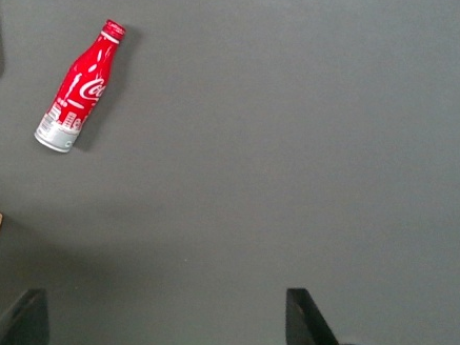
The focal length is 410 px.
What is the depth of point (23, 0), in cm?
55.7
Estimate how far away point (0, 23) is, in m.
0.563
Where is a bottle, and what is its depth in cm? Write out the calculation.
Position in the image: (83, 85)
Edge pixels: (49, 148), (117, 23)
Size in pixels = sqrt((117 - 49)^2 + (148 - 23)^2) = 142 px
Actual size ≈ 18.9 cm
Distance from the camera = focal length * actual size / size in pixels = 410 * 18.9 / 142 = 54.6 cm
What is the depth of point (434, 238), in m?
0.608
